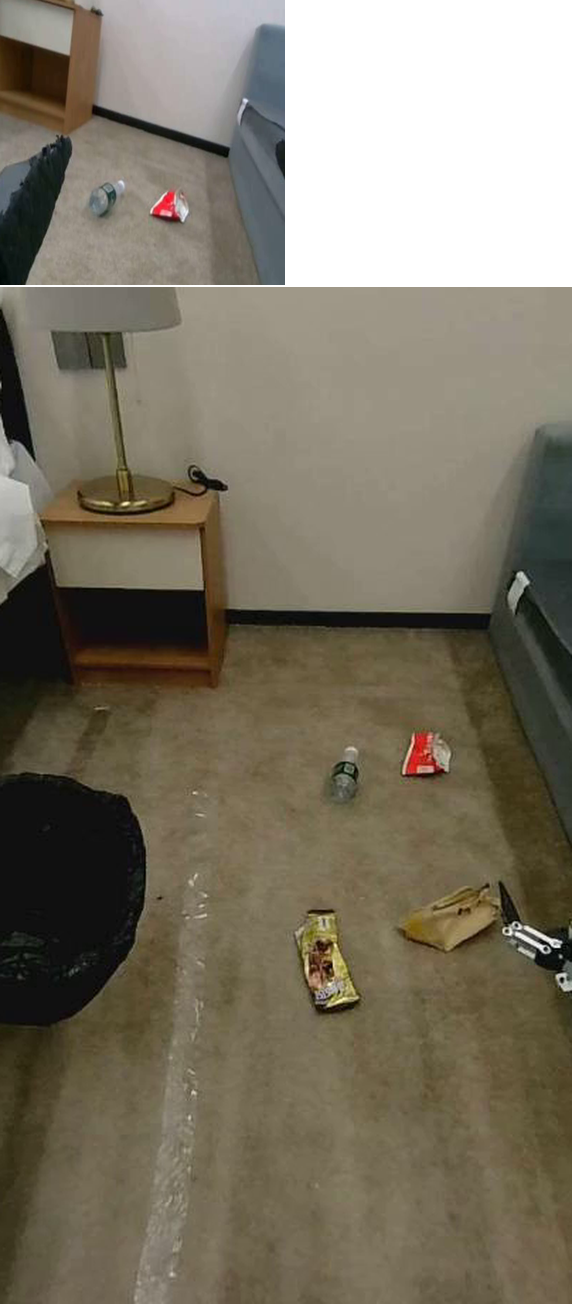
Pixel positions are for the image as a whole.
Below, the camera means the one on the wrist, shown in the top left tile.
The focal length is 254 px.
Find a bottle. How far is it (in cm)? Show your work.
Pixel: (104, 198)
Opposite edges: (96, 188), (115, 203)
Apparent size = √((115 − 96)² + (203 − 188)²) = 24 px
Real size ≈ 7.0 cm
Depth = focal length × real size / apparent size = 254 × 7.0 / 24 = 74.1 cm
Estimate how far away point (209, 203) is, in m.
0.984
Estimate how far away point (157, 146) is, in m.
1.374
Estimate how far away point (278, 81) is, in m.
1.238
